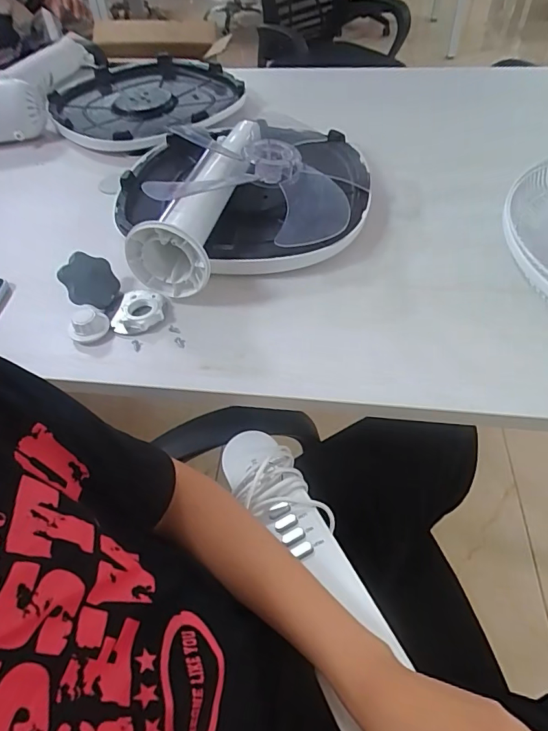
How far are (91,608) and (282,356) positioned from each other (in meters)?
0.34

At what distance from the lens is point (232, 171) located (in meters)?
0.69

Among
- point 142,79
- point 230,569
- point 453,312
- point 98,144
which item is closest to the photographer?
point 230,569

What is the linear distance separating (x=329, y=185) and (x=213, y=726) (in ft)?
2.03

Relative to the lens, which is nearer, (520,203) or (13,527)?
(13,527)

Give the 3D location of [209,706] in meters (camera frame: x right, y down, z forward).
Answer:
(-0.043, 0.228, 0.309)

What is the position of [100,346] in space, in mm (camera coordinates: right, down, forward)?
(-219, -24, 581)

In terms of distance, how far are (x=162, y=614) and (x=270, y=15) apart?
2.27 metres

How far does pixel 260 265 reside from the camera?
0.63 metres

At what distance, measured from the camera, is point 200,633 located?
340 mm

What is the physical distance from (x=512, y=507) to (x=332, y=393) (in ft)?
3.17

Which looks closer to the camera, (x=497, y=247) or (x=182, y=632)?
(x=182, y=632)

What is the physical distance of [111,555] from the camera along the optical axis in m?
0.31

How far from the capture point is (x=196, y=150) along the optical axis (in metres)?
0.82

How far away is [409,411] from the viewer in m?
0.51

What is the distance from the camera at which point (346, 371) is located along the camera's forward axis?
1.770 feet

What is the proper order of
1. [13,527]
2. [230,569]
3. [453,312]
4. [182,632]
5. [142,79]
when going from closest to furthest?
1. [13,527]
2. [182,632]
3. [230,569]
4. [453,312]
5. [142,79]

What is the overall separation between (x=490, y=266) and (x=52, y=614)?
2.045 ft

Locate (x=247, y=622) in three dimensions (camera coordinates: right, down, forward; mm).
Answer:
(-21, 210, 377)

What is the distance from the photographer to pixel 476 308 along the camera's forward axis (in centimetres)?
59.3

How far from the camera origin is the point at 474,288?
618 millimetres

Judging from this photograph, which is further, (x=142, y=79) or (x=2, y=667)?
(x=142, y=79)

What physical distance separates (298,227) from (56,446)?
0.41m
